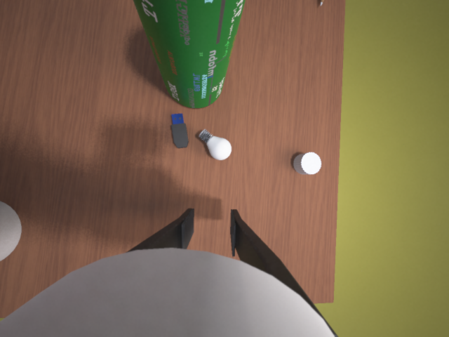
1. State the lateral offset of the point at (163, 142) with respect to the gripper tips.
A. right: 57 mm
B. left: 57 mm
B
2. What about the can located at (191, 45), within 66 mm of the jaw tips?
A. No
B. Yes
A
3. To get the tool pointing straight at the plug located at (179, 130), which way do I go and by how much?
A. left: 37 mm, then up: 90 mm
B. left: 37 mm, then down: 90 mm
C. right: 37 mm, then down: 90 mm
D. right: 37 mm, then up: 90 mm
A
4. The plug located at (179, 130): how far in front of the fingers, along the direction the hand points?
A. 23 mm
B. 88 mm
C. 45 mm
A
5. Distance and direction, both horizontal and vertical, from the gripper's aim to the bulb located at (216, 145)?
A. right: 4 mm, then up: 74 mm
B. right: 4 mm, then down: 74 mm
A
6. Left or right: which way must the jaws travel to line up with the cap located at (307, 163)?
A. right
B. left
A
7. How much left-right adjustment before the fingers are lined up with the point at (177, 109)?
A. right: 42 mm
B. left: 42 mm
B
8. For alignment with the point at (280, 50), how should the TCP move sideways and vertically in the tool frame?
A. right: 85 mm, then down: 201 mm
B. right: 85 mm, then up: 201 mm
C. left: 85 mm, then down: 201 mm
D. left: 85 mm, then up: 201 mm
B
